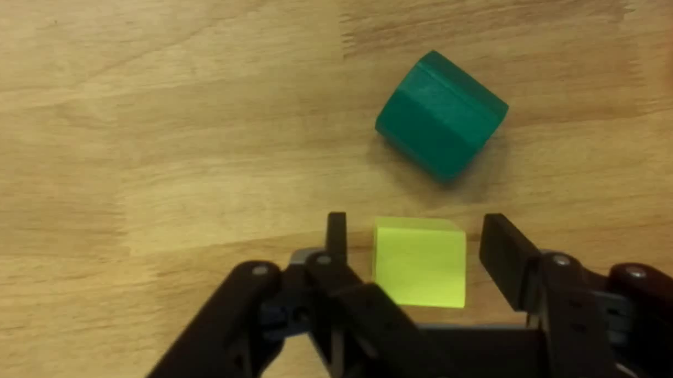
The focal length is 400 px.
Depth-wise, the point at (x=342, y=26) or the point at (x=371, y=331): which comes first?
the point at (x=371, y=331)
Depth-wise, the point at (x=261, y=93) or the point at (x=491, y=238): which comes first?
the point at (x=491, y=238)
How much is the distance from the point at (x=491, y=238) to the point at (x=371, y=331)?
approximately 9.0 cm
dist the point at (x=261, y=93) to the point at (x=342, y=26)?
approximately 5.0 cm
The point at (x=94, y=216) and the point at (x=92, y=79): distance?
approximately 6.5 cm
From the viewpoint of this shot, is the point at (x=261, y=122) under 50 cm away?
yes
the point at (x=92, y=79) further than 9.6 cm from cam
yes
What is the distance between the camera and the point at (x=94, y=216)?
approximately 18.8 cm
